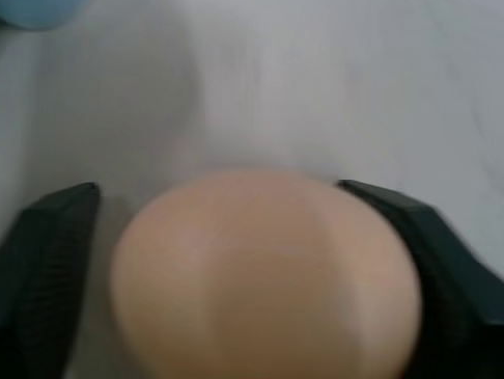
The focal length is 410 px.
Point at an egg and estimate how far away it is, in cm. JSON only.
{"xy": [266, 290], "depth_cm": 6.1}
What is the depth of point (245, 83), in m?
0.126
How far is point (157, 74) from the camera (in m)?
0.124
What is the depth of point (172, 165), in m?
0.111
